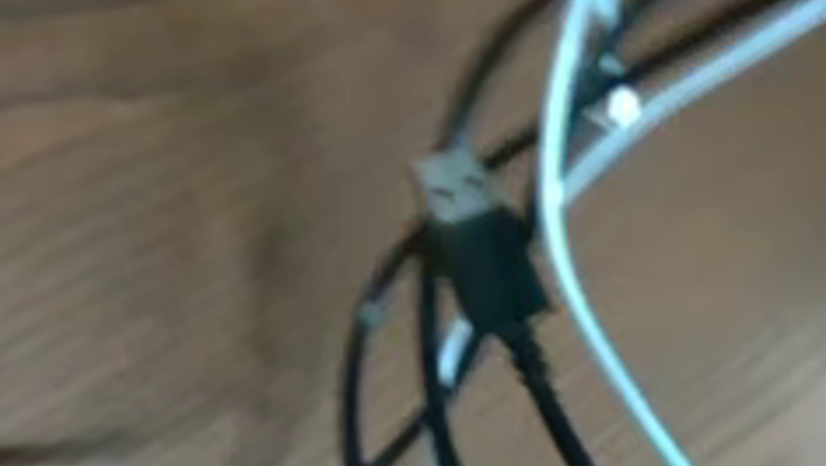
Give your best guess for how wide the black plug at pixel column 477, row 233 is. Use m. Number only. 0.016
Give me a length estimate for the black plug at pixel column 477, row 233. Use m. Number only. 0.035
